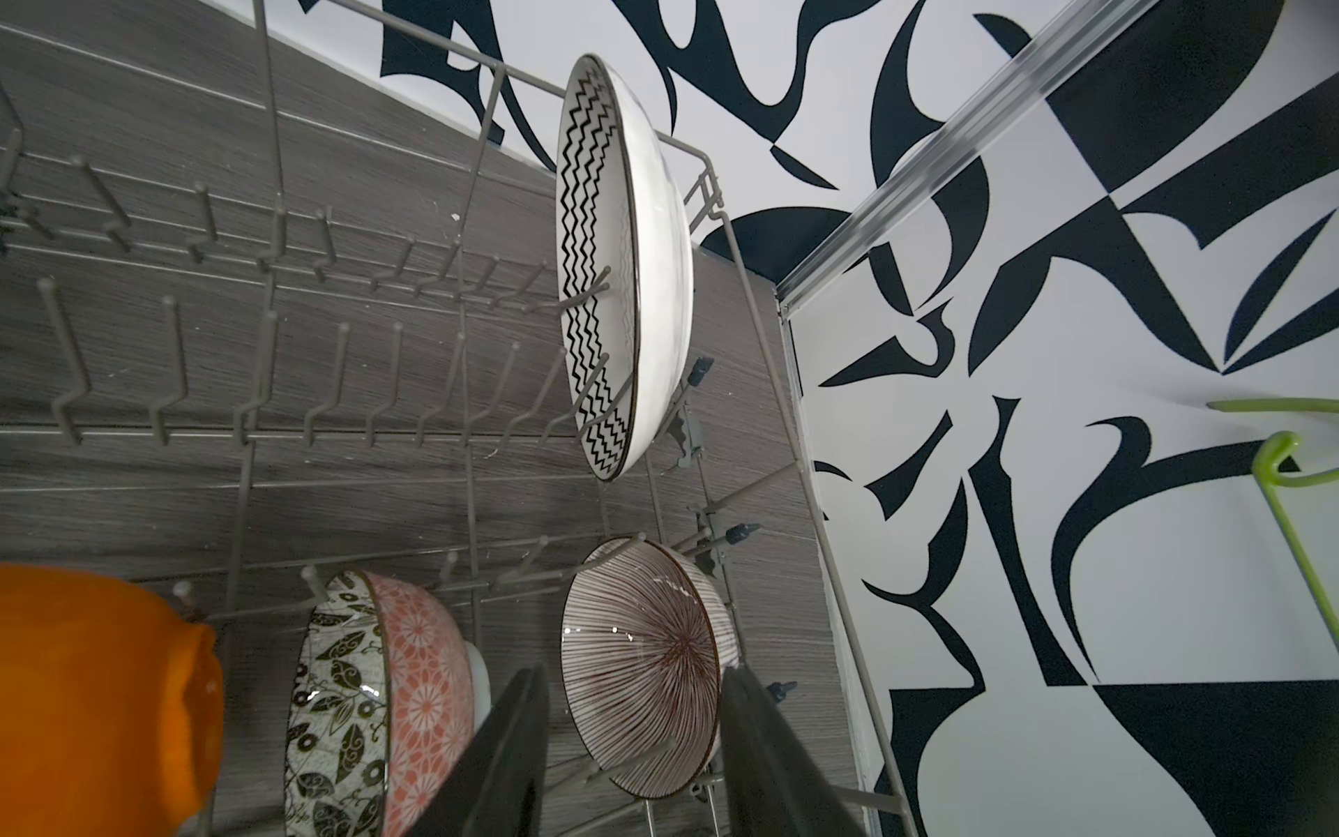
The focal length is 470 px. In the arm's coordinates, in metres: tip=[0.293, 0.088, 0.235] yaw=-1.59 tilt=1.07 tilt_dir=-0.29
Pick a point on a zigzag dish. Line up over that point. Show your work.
Zigzag dish: at (648, 344)
Where the gripper would land: (474, 710)
Error right in the picture ≈ 0.017 m
Error up in the picture ≈ 0.115 m
Picture right, in the arm's axes = (cos(yaw), sin(yaw)) = (cos(-1.59), sin(-1.59)) = (-0.019, -1.000)
Picture up, in the arm's axes = (-sin(yaw), cos(yaw)) = (1.000, -0.019)
Move = error right × picture right + error up × picture up = 0.017 × (-0.019, -1.000) + 0.115 × (1.000, -0.019) = (0.115, -0.019) m
New position = tip + move = (0.293, 0.088) + (0.115, -0.019) = (0.408, 0.069) m
Distance to move = √(0.115² + (-0.019)²) = 0.117 m
Lined up before the move (within 0.02 m)? 0.117 ≥ 0.02, so no
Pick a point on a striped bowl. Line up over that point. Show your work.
Striped bowl: at (648, 632)
Where the gripper would land: (474, 710)
Error right in the picture ≈ 0.074 m
Error up in the picture ≈ 0.035 m
Picture right, in the arm's axes = (cos(yaw), sin(yaw)) = (cos(-1.59), sin(-1.59)) = (-0.019, -1.000)
Picture up, in the arm's axes = (-sin(yaw), cos(yaw)) = (1.000, -0.019)
Move = error right × picture right + error up × picture up = 0.074 × (-0.019, -1.000) + 0.035 × (1.000, -0.019) = (0.034, -0.075) m
New position = tip + move = (0.293, 0.088) + (0.034, -0.075) = (0.327, 0.013) m
Distance to move = √(0.034² + (-0.075)²) = 0.082 m
Lined up before the move (within 0.02 m)? 0.082 ≥ 0.02, so no
